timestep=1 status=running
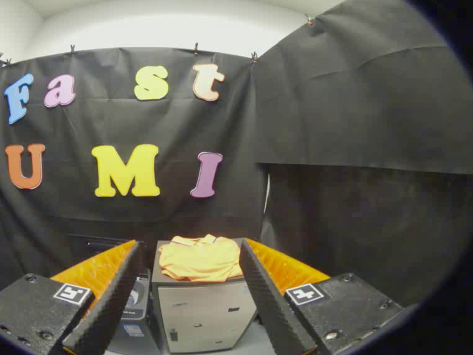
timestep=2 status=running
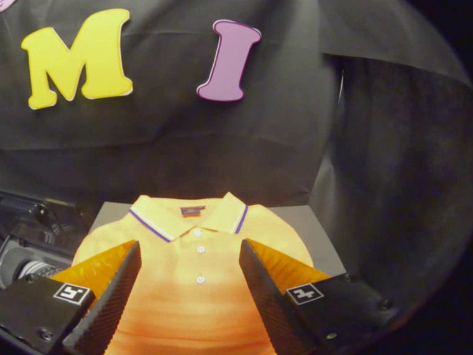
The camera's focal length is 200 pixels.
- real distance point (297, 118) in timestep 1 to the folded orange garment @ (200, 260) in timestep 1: 72 cm.
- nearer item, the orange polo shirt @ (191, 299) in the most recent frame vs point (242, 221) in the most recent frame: The orange polo shirt @ (191, 299) in the most recent frame.
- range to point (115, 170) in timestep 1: 90 cm.
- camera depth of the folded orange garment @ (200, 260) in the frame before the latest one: 59 cm.
